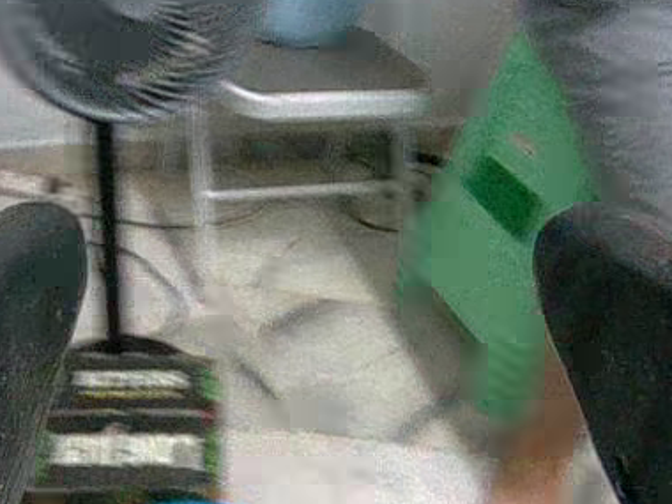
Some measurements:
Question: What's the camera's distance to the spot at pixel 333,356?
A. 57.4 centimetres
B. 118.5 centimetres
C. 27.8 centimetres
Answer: B

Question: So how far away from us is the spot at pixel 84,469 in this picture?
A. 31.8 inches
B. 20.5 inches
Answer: A

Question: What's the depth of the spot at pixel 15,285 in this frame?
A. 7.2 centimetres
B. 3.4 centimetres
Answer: A

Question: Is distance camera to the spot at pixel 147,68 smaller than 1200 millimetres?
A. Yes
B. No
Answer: A

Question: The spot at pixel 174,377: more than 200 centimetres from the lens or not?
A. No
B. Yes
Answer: A

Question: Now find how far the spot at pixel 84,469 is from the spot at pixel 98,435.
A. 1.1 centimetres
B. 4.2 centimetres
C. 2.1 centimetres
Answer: B

